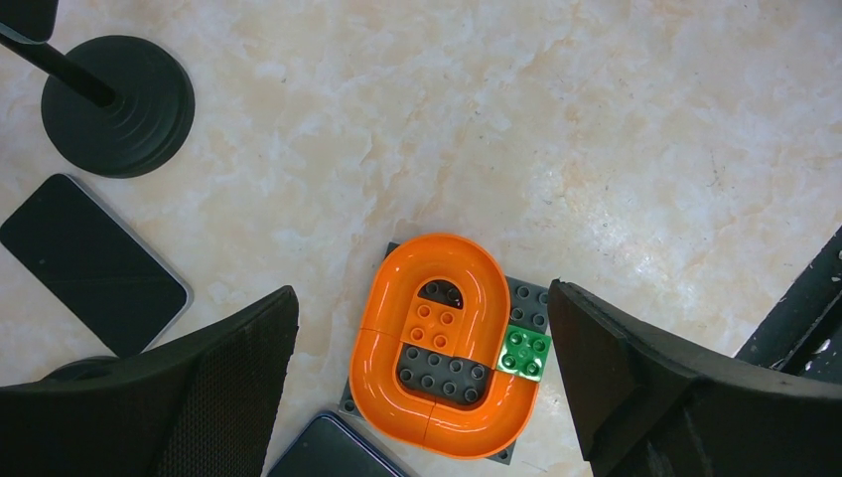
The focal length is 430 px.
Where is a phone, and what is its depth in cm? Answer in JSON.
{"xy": [69, 238], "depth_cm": 32.0}
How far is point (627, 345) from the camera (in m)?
0.095
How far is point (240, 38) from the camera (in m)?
0.345
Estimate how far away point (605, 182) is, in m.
0.328
